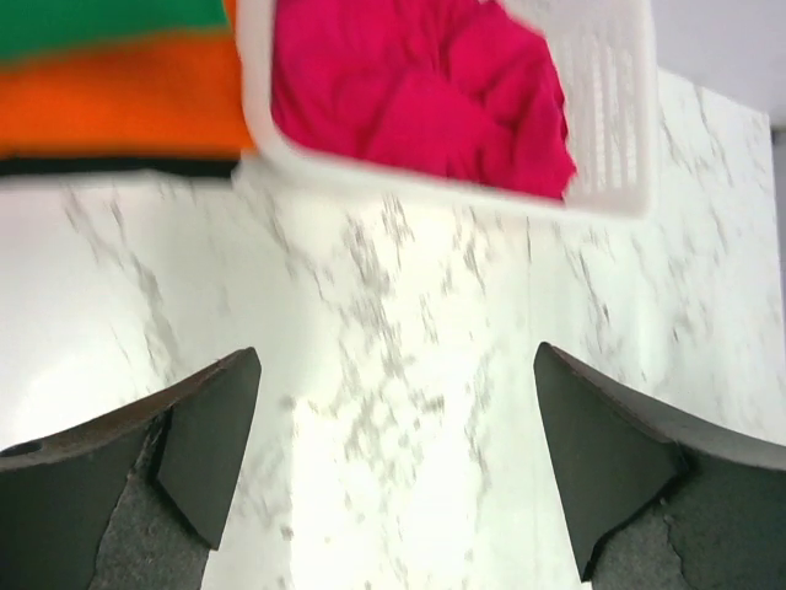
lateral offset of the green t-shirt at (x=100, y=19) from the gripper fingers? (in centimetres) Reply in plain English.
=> For the fingers to line up with the green t-shirt at (x=100, y=19), the hand should shift 13.3 cm to the left.
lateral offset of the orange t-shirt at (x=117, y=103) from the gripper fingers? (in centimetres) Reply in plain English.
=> For the fingers to line up with the orange t-shirt at (x=117, y=103), the hand should shift 13.2 cm to the left.
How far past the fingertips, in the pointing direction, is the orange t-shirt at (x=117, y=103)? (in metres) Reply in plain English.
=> The forward offset of the orange t-shirt at (x=117, y=103) from the gripper's fingertips along the approach axis is 0.133 m.
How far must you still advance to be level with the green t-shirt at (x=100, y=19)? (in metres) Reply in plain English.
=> The axial distance from the jaws to the green t-shirt at (x=100, y=19) is 0.152 m.
